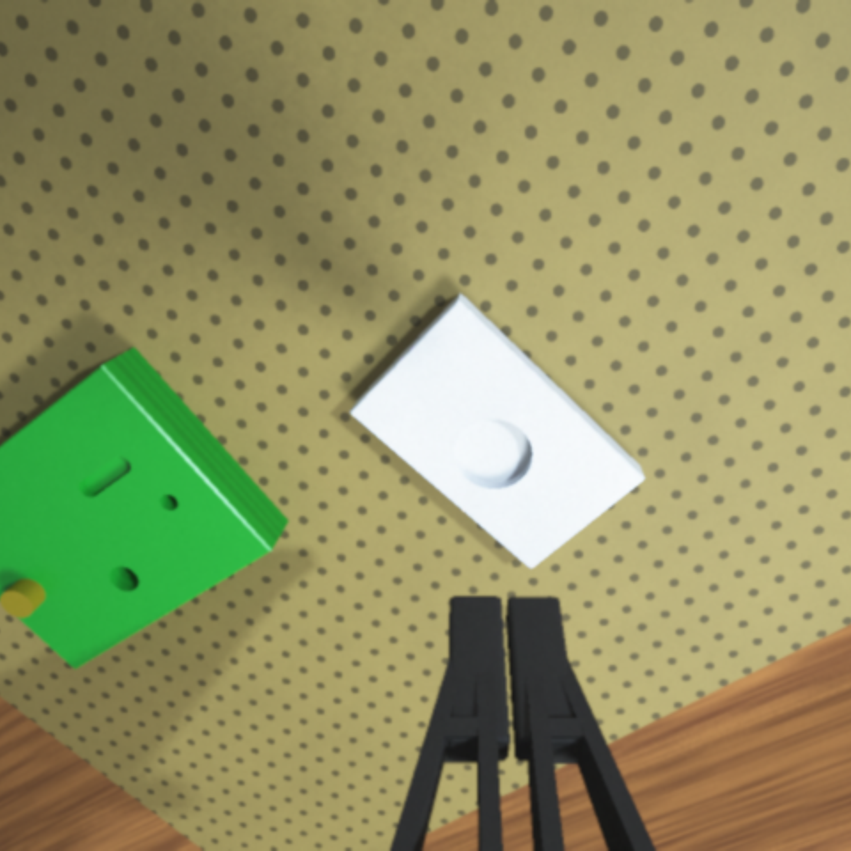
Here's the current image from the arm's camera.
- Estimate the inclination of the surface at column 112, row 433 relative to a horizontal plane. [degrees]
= 0
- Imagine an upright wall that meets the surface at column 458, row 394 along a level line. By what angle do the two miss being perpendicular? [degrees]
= 0
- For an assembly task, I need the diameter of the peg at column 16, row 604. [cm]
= 1
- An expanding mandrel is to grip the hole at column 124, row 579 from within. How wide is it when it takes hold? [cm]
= 1
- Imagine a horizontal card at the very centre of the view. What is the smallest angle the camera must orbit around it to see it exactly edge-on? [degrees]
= 65
